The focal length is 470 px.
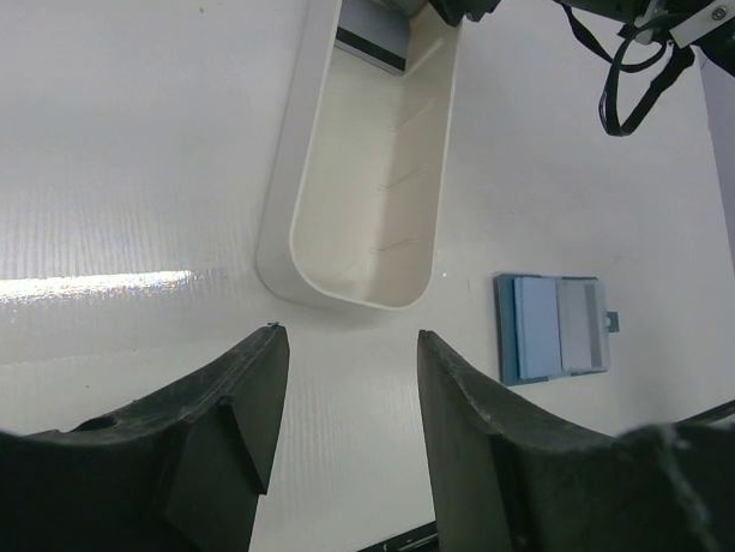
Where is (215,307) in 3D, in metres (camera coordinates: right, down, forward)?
(-0.103, 0.022, 0.316)

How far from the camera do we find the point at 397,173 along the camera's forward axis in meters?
0.39

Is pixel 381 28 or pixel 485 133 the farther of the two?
pixel 485 133

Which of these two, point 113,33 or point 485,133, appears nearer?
point 113,33

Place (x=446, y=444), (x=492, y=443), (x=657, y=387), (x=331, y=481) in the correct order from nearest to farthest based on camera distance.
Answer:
(x=492, y=443)
(x=446, y=444)
(x=331, y=481)
(x=657, y=387)

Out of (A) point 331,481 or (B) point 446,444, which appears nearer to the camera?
(B) point 446,444

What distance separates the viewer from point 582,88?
555 mm

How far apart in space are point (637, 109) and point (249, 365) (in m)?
0.27

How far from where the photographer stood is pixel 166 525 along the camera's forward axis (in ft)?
0.21

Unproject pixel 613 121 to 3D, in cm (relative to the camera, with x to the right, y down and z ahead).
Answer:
(14.0, -8.8, 26.7)

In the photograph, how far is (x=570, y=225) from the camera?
51.2 cm

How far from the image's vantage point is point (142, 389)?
0.29m

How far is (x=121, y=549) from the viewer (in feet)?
0.19

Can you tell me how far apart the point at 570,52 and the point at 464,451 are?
60.1 cm

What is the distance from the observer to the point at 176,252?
0.31 meters

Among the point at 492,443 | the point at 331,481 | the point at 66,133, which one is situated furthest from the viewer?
the point at 331,481

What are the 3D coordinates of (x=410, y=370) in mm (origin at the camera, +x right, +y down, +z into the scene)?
(36, 78, 387)

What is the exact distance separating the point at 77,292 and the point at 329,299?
15.0 cm

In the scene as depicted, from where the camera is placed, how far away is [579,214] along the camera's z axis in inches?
20.60

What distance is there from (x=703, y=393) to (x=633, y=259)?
21.3 centimetres

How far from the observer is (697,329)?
61.6 centimetres

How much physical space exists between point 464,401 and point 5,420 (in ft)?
0.92

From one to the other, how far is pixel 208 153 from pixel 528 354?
1.056ft
